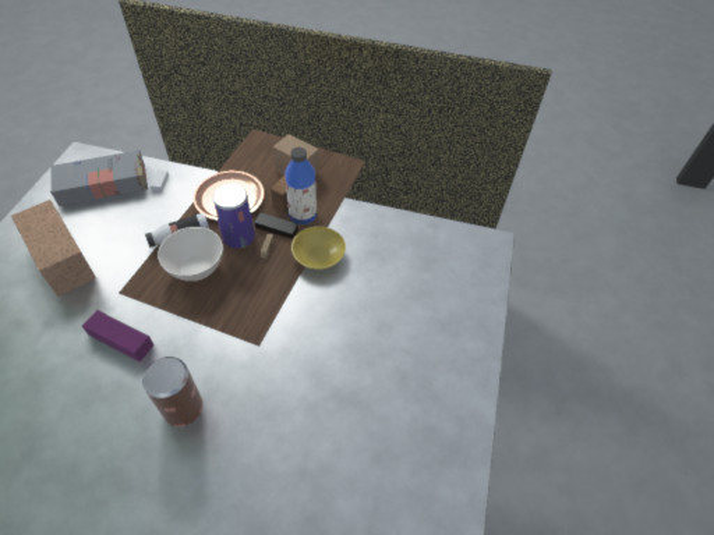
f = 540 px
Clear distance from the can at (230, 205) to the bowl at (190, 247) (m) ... 0.019
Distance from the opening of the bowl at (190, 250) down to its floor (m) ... 0.054
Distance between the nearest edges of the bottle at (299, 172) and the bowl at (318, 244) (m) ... 0.036
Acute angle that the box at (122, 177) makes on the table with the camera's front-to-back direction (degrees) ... 69
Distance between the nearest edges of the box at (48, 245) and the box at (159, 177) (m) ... 0.185
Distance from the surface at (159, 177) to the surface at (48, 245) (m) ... 0.294
